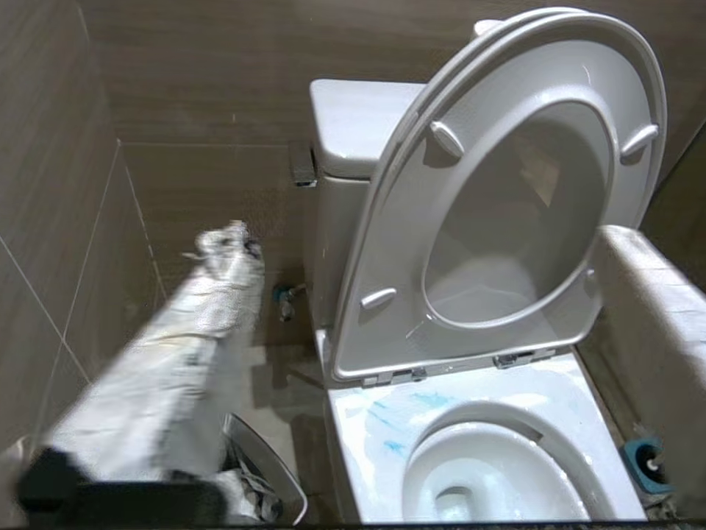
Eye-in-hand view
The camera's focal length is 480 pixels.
**Question:** Depth estimate for the spot at column 294, row 377, please. Use mm. Return JSON.
**Answer:** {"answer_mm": 1195}

**Question:** Depth estimate for the spot at column 560, row 210, please. Use mm. Return JSON.
**Answer:** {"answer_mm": 580}

**Question:** Depth estimate for the spot at column 282, row 434, please. Use mm. Return JSON.
**Answer:** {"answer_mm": 1089}

**Question:** Depth estimate for the spot at column 7, row 210, please. Use mm. Return JSON.
**Answer:** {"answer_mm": 431}

**Question:** Depth estimate for the spot at column 563, row 78, please. Use mm. Return JSON.
**Answer:** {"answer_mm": 446}

**Question:** Depth estimate for the spot at column 687, row 265, please. Use mm. Return JSON.
**Answer:** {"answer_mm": 1152}

**Question:** From this vantage point, how far off is the spot at column 269, row 347? Use mm. Return JSON.
**Answer:** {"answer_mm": 1201}

